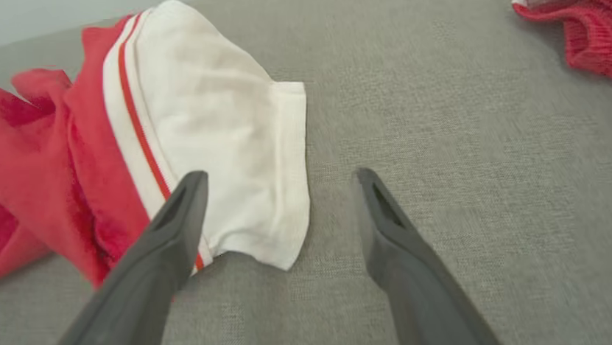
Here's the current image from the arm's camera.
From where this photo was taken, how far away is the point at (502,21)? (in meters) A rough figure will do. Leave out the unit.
0.27
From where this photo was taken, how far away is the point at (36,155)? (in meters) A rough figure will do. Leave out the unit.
0.17
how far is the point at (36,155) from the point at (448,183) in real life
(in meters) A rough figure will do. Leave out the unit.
0.21
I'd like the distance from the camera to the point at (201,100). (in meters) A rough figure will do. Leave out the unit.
0.18
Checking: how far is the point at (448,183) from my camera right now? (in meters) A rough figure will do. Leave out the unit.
0.19
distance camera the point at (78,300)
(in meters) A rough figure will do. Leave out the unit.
0.19
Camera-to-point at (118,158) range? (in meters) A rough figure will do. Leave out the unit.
0.16
